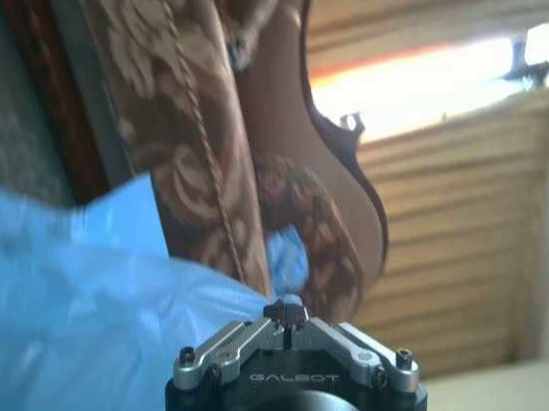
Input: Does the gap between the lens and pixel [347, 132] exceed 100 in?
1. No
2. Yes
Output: 1.
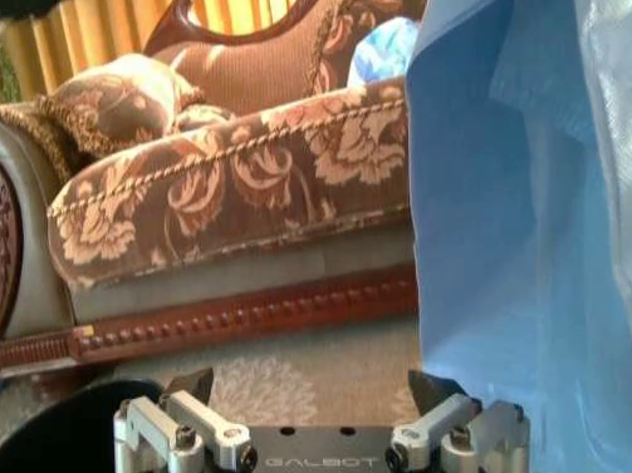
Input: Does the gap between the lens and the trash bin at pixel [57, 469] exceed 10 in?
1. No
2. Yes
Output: 2.
